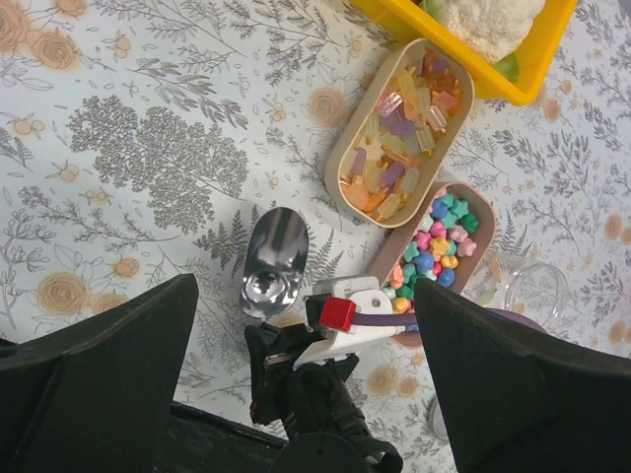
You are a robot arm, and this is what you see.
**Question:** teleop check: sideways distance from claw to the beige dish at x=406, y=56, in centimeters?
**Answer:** Looks like 10 centimeters right.

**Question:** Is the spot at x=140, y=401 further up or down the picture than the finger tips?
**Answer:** In the picture, the spot at x=140, y=401 appears further down.

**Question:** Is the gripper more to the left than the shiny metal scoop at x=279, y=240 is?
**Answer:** Nope

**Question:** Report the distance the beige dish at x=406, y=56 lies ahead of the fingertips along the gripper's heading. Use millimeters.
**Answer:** Approximately 308 millimeters.

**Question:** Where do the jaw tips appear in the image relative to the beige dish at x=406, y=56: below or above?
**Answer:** The jaw tips appear below the beige dish at x=406, y=56 in the image.

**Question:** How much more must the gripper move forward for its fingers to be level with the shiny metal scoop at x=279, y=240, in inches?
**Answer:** I'd say 6 inches.

